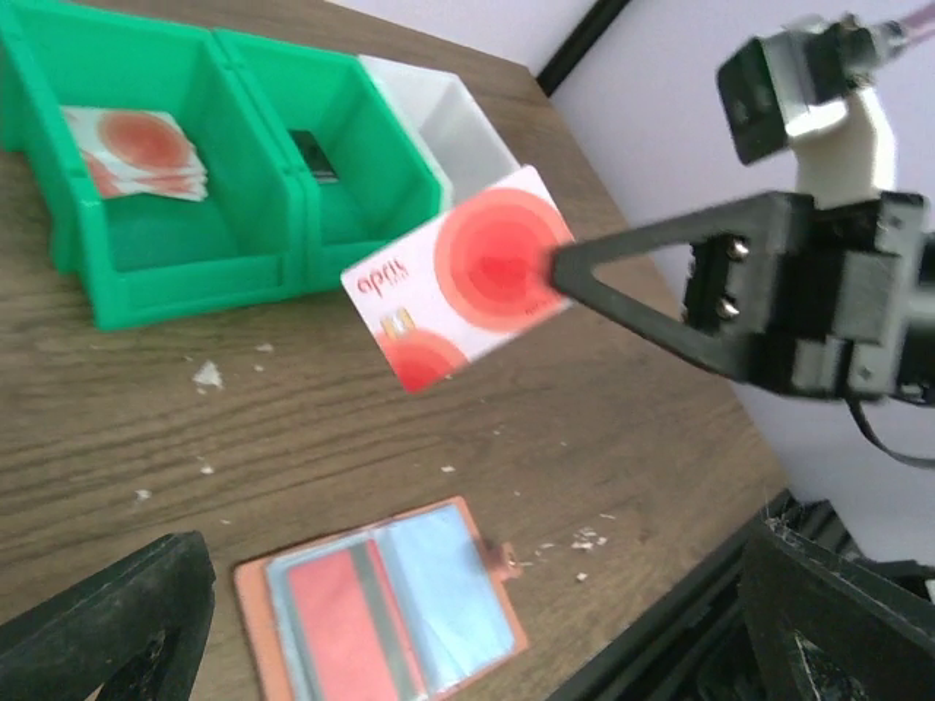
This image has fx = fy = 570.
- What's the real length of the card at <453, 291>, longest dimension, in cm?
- 8.5 centimetres.
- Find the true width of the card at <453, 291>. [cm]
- 5.4 centimetres.
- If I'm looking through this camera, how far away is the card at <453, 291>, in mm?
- 218 millimetres.
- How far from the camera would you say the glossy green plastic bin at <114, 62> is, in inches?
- 13.7 inches.
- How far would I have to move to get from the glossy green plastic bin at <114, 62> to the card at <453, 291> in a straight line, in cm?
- 29.6 centimetres.
